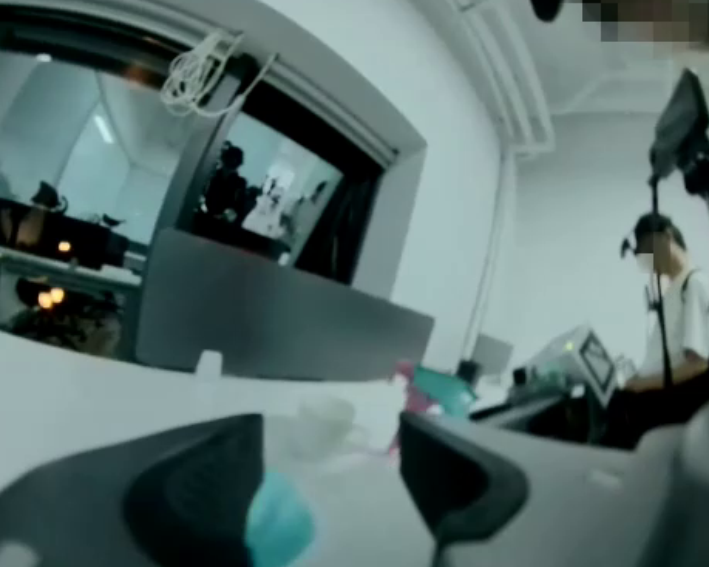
Estimate how far the spot at 471,305 lies from the spot at 428,336 in the physical scene. Tell me briefly.
The distance separating the spot at 428,336 and the spot at 471,305 is roughly 103.0 cm.
Estimate how far the spot at 527,320 lies from the spot at 383,370 in the physical scene. Tell me briefly.
The distance separating the spot at 383,370 and the spot at 527,320 is roughly 149.7 cm.
Estimate how far the spot at 167,427 lies from the spot at 481,234 in the physical scene. Tell me briefly.
The distance separating the spot at 481,234 and the spot at 167,427 is roughly 184.7 cm.
Give the depth of the spot at 428,336 relative to the camera. Tell me briefly.
The spot at 428,336 sits 77.3 cm from the camera.
How far off is the spot at 527,320 from whoever took this picture? Tell me briefly.
Looking through the camera, the spot at 527,320 is about 153.9 cm away.
Range to the spot at 471,305? Tell me briefly.
In camera coordinates, the spot at 471,305 has a depth of 161.2 cm.
How far is the spot at 425,237 from where the picture was taken? Tell me briefly.
The z-distance from the camera to the spot at 425,237 is 103.4 cm.
Would you say the spot at 481,234 sits under 88 cm away from the camera?
no
